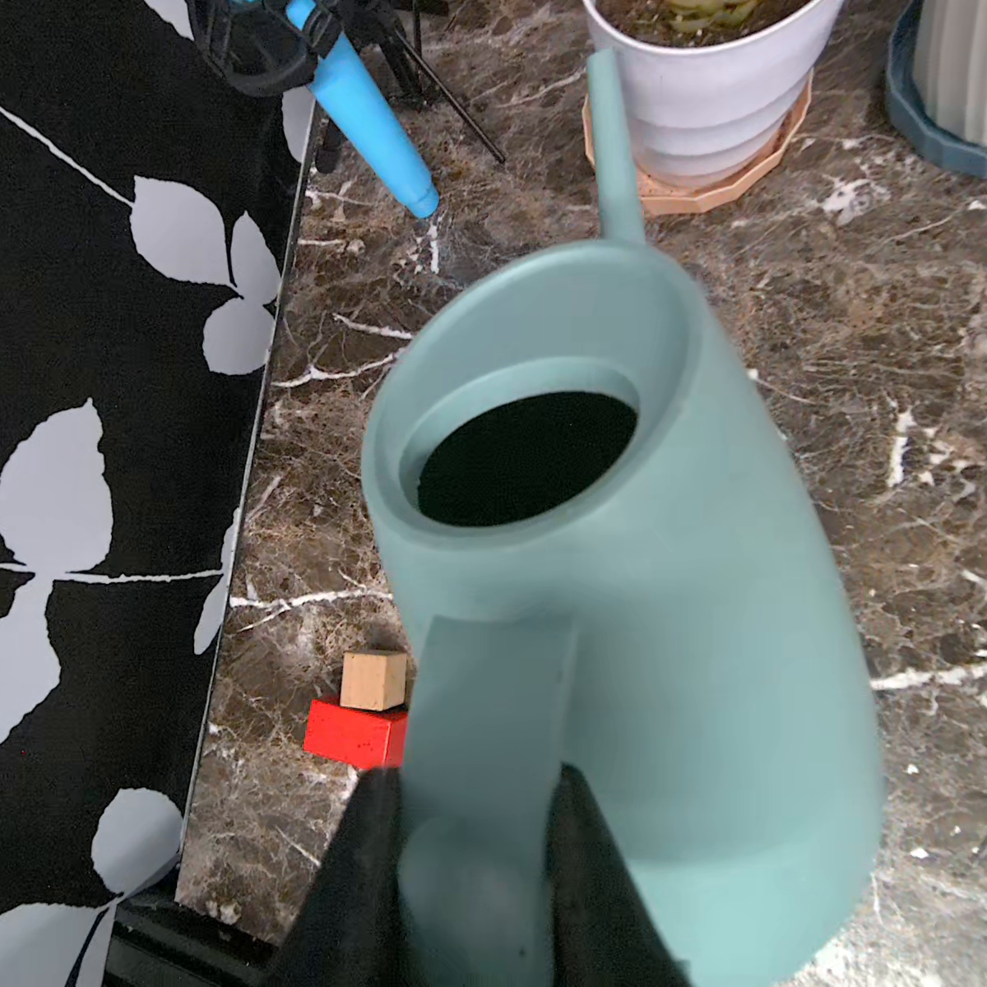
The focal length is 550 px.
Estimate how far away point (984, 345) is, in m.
0.288
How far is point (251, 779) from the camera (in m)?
0.379
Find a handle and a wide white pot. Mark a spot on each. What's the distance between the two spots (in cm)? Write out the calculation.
Handle: pixel (456, 889), depth ≈ 6.8 cm
Wide white pot: pixel (709, 100), depth ≈ 27.2 cm
Gap in the image plane ≈ 24.9 cm
Depth gap = 27.2 - 6.8 = 20.4 cm
Straight-line distance = sqrt(gap in the image plane^2 + depth gap^2) = sqrt(24.9^2 + 20.4^2) = 32.2 cm
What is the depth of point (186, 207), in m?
0.429
